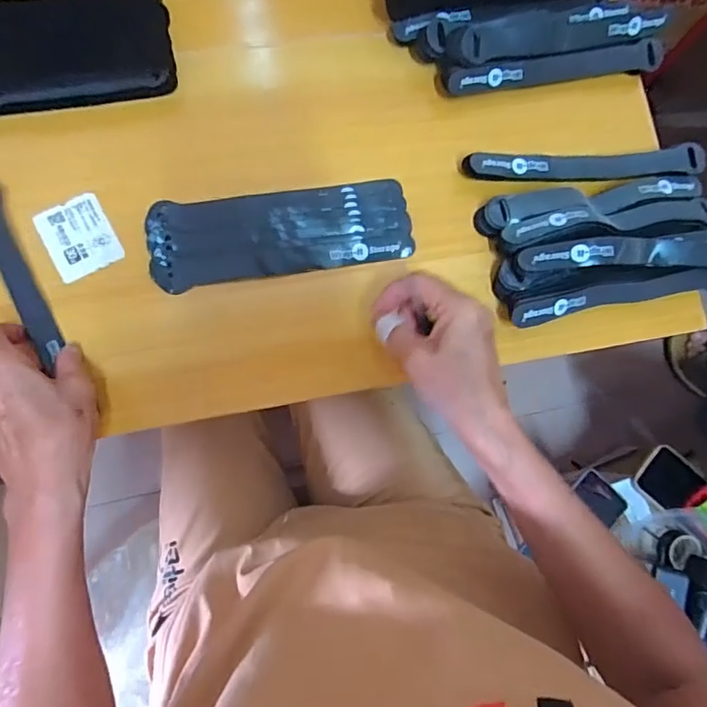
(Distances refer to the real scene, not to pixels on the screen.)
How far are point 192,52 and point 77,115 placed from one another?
107mm

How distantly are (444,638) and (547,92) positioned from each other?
0.440 meters

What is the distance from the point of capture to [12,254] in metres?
0.393

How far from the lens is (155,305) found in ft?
1.307

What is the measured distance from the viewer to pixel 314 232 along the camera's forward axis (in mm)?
420

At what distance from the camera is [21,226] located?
39.6 cm

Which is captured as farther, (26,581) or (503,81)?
(503,81)

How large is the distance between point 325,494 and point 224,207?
0.282 metres

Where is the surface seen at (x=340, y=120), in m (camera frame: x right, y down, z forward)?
(-0.011, -0.196, 0.441)

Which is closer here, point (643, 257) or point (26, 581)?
point (26, 581)

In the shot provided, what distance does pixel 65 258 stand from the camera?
0.397m

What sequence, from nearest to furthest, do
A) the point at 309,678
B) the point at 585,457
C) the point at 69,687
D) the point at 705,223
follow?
the point at 309,678
the point at 69,687
the point at 705,223
the point at 585,457

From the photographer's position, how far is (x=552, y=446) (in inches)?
36.53

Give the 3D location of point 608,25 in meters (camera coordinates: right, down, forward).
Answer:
(0.215, -0.277, 0.444)

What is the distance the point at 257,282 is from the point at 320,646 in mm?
263

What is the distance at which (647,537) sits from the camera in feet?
2.415

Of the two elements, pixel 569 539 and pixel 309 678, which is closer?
pixel 309 678

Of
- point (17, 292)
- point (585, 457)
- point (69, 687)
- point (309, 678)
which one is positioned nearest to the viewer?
point (309, 678)

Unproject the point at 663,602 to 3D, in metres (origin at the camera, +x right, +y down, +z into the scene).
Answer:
(0.191, 0.153, 0.324)

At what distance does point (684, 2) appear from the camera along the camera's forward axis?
2.695ft

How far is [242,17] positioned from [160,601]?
1.673 feet

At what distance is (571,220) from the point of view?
406 millimetres

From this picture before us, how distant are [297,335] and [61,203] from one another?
0.679 feet
